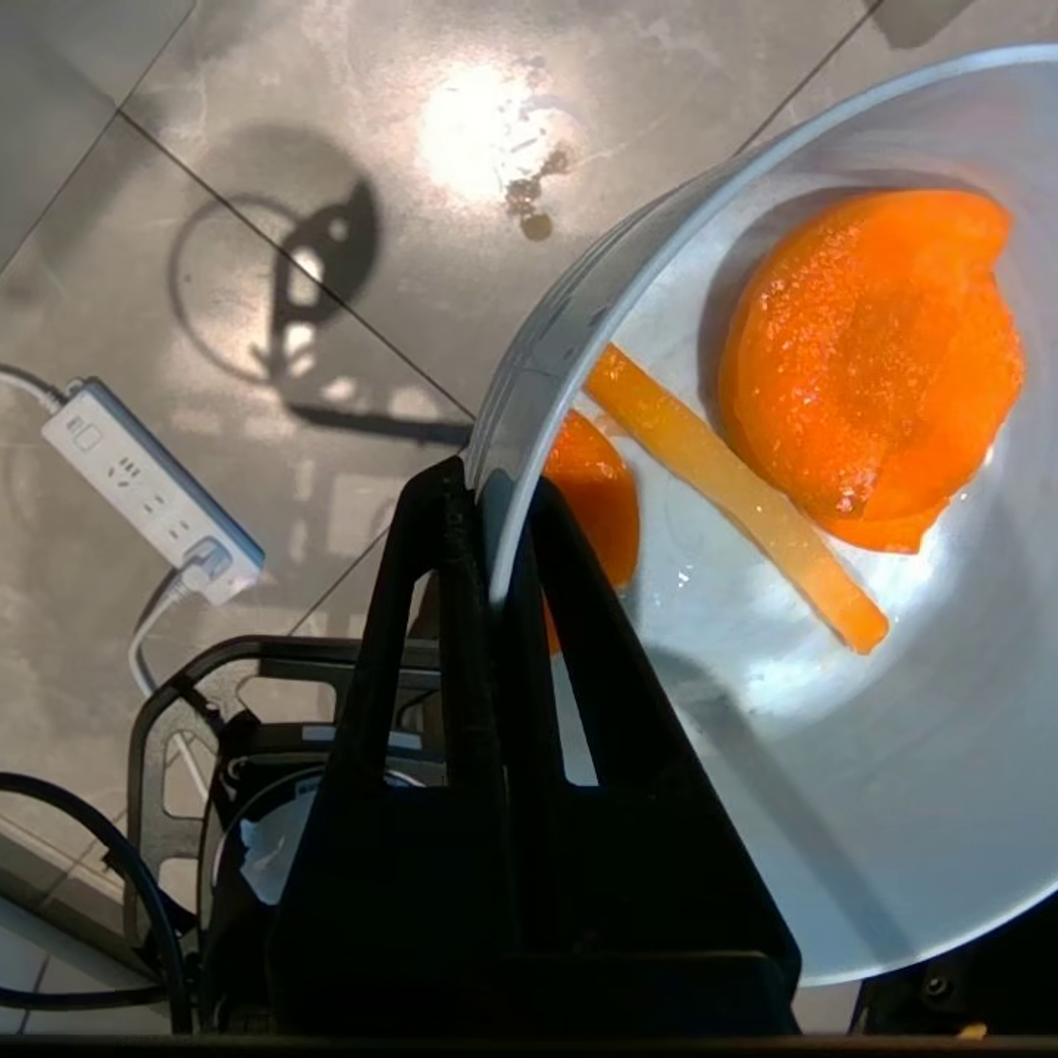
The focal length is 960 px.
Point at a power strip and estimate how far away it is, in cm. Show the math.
Location: (99, 435)
Edge pixels: (67, 403), (244, 587)
Span in pixels = sqrt((244 - 67)^2 + (587 - 403)^2) = 255 px
True span ≈ 20.8 cm
Distance from the camera = focal length * true span / span in pixels = 960 * 20.8 / 255 = 78.3 cm
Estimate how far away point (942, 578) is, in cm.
15.4
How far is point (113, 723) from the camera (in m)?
0.92
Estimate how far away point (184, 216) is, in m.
0.74
